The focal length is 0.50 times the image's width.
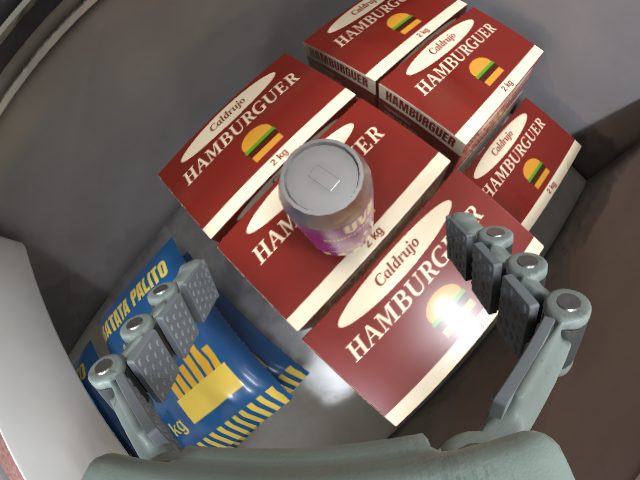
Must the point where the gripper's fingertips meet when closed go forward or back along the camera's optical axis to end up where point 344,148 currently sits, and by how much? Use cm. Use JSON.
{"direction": "forward", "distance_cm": 5.7}

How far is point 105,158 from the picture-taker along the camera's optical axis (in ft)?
1.29

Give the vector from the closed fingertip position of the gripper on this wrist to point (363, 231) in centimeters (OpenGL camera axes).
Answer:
(3.3, 1.5, -10.7)

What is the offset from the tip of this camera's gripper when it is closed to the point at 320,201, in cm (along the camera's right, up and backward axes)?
(-0.2, 3.3, -5.3)

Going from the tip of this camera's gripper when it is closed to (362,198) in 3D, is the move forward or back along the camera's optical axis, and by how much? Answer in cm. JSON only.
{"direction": "forward", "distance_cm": 5.5}

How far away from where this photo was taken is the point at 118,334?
0.41 metres

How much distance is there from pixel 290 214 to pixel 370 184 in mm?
57

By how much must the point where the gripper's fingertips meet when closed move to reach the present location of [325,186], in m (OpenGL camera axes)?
(0.001, 0.043, -0.053)

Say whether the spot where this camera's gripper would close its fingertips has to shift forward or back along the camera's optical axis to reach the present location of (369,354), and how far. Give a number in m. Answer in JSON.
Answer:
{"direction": "forward", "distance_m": 0.139}

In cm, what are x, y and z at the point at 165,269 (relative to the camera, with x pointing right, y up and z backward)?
(-22.2, -4.2, -42.1)

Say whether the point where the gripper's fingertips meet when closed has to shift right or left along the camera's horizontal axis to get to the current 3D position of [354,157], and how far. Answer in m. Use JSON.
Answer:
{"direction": "right", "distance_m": 0.020}

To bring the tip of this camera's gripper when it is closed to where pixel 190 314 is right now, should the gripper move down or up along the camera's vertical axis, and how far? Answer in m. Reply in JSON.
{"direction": "down", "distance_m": 0.024}

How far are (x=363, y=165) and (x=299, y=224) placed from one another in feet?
0.19

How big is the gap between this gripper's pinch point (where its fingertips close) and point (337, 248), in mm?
122

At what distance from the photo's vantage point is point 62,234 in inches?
15.90

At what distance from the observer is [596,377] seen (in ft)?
0.54

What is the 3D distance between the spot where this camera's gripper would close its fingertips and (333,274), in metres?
0.16

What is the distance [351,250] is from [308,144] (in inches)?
4.59

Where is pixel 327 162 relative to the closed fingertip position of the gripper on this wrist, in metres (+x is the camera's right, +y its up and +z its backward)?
(0.003, 0.060, -0.059)

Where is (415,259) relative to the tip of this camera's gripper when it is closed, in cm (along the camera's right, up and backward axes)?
(9.0, -1.0, -15.2)
